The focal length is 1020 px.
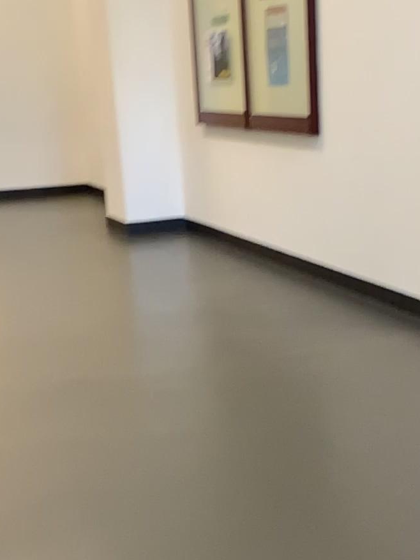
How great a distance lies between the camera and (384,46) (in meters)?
4.73

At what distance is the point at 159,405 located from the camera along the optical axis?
12.2 ft

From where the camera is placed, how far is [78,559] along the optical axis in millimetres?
2559

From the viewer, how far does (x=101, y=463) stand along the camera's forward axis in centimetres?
320

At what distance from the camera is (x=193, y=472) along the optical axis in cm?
308

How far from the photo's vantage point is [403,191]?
471cm

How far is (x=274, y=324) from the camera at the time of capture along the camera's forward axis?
4757mm

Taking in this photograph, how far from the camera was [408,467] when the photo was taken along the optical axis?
9.85 ft
